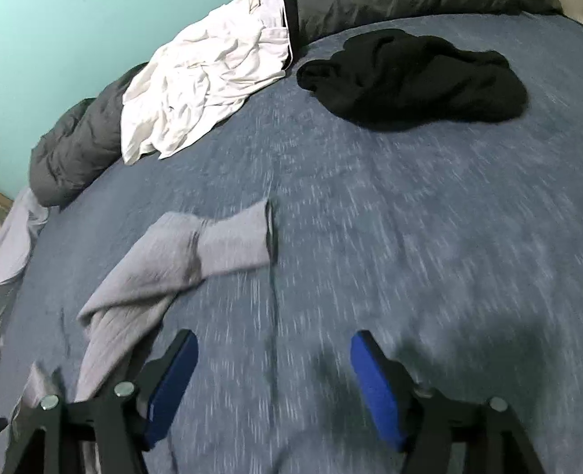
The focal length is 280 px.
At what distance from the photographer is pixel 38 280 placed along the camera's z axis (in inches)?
22.96

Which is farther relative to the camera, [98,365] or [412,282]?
[98,365]

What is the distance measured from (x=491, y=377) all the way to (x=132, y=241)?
1.546ft

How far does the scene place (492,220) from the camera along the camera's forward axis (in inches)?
7.19

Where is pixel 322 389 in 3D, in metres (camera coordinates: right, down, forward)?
(0.023, 0.107, 0.174)

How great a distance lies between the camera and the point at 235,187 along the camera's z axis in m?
0.345

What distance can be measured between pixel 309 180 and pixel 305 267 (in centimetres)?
10.6

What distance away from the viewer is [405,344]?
168mm

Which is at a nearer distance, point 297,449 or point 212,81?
point 297,449

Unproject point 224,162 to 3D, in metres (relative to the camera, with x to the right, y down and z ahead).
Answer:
(-0.097, -0.112, 0.391)

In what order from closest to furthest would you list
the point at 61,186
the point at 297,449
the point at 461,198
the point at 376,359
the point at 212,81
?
the point at 376,359
the point at 297,449
the point at 461,198
the point at 212,81
the point at 61,186

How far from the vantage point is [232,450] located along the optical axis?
168mm

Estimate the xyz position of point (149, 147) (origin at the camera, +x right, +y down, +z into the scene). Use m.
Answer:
(-0.313, -0.208, 0.538)

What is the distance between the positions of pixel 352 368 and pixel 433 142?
0.766 ft

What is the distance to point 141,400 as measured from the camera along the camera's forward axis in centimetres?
6.3

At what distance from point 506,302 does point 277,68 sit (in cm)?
53.6

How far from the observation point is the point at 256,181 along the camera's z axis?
0.331 m

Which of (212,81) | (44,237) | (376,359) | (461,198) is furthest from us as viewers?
(44,237)

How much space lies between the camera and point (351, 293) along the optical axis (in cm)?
20.5

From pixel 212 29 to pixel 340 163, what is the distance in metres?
0.495

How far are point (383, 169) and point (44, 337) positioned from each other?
707mm

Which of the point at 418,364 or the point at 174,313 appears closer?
the point at 418,364

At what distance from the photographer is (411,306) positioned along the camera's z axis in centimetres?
18.0
